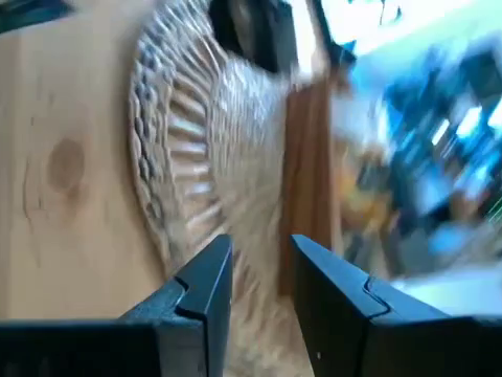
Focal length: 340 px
- The wicker basket at [190, 157] is on the left or the right of the end effector?
A: left B: right
- A
- In gripper-forward terms, how far away is the wicker basket at [190, 157] from the tips?
A: 5.0 in B: 8.7 in
- A
